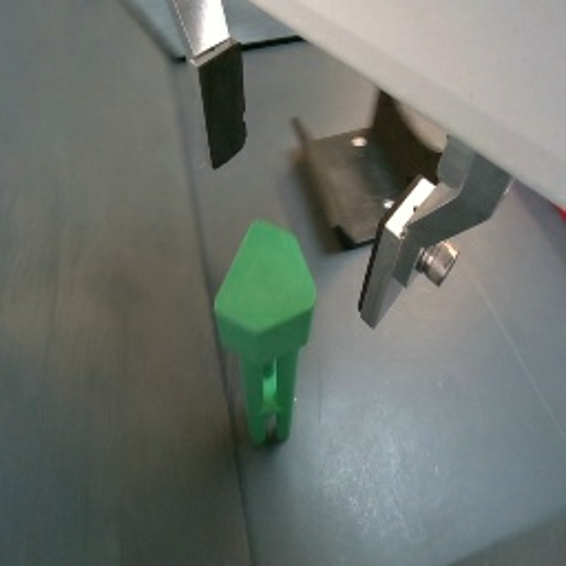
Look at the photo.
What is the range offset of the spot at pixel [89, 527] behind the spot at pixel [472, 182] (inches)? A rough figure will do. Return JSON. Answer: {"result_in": 3}
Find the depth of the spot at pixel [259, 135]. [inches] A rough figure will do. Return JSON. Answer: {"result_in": 16}
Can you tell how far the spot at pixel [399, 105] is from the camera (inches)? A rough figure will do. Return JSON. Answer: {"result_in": 14}
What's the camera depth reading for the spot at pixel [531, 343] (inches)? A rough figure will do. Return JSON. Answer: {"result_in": 12}
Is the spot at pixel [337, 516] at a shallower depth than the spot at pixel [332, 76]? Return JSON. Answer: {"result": true}
